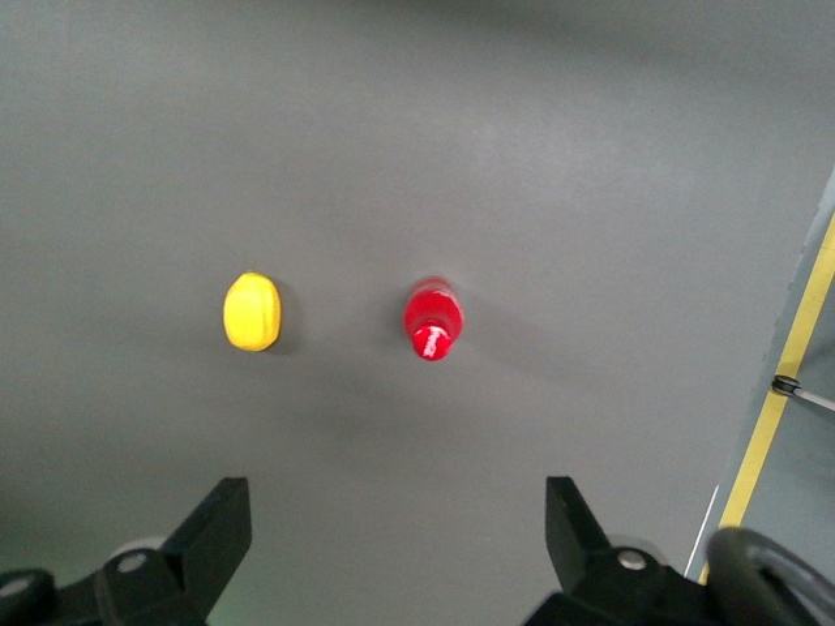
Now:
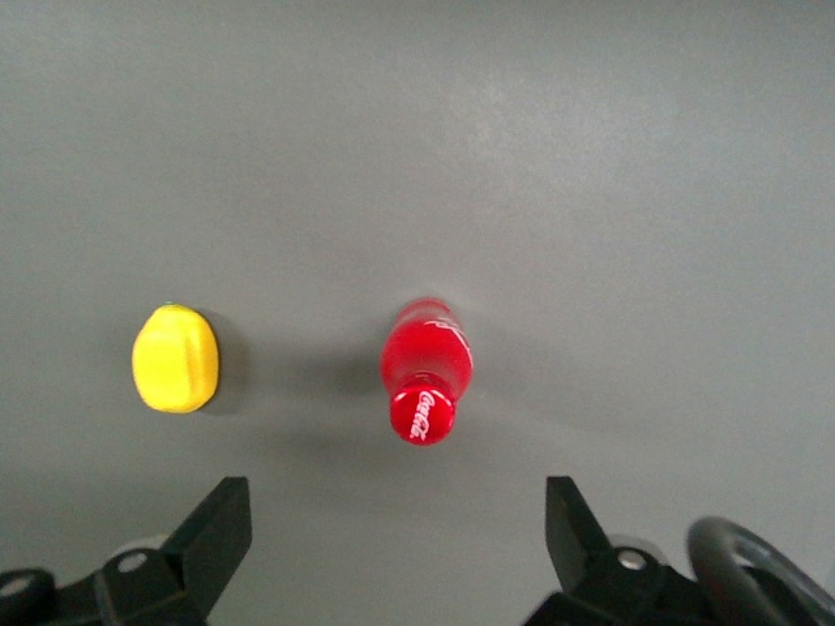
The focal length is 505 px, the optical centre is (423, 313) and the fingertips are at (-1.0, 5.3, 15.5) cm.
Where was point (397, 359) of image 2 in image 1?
[412, 312]
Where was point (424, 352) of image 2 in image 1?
[432, 309]
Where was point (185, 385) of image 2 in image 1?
[259, 330]
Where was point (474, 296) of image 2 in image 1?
[468, 277]
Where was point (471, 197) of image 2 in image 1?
[470, 206]
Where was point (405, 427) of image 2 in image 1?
[419, 349]
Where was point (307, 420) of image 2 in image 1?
[342, 361]
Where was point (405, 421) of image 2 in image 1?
[419, 346]
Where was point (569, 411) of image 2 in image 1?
[533, 364]
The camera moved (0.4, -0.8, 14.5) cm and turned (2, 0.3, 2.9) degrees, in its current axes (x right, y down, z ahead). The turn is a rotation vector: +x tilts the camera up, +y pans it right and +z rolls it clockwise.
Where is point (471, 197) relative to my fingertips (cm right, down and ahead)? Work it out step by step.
Match in image 1: (470, 206)
Lens distortion: small
Without the rotation = (470, 206) rotated by (-2, -0.3, -2.9) degrees = (462, 222)
Parallax in y = 222 − 197 = 25 px
Pixels from centre = 222 − 313 = -91 px
Depth = (focal length × move down − pixels from centre × move ahead) / parallax = (505 × (-0.8) − (-91) × 14.5) / 25 = (-404 − (-1319.5)) / 25 = 915.5 / 25 = 36.6 cm
Right of the camera = (x − centre x) × depth / focal length = (471 − 423) × 36.6 / 505 = 3.5 cm
Down from the camera = (y − centre y) × depth / focal length = (197 − 313) × 36.6 / 505 = -8.4 cm
From the fingertips = (right, down, depth) − fingertips = (3.5, -8.4, 36.6) − (-1.0, 5.3, 15.5) = (4.5, -13.7, 21.1) cm
Is that point where the fingertips would close? no
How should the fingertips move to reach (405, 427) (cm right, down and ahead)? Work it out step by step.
Match in image 1: (419, 349)
Lens distortion: small
Without the rotation = (419, 349) rotated by (-2, -0.3, -2.9) degrees = (419, 367)
Parallax in y = 367 − 427 = -60 px
Pixels from centre = 367 − 313 = 54 px
Depth = (focal length × move down − pixels from centre × move ahead) / parallax = (505 × (-0.8) − 54 × 14.5) / (-60) = (-404 − 783) / (-60) = -1187 / (-60) = 19.8 cm
Right of the camera = (x − centre x) × depth / focal length = (405 − 423) × 19.8 / 505 = -0.7 cm
Down from the camera = (y − centre y) × depth / focal length = (427 − 313) × 19.8 / 505 = 4.5 cm
From the fingertips = (right, down, depth) − fingertips = (-0.7, 4.5, 19.8) − (-1.0, 5.3, 15.5) = (0.3, -0.8, 4.3) cm
Is that point where the fingertips would close? no
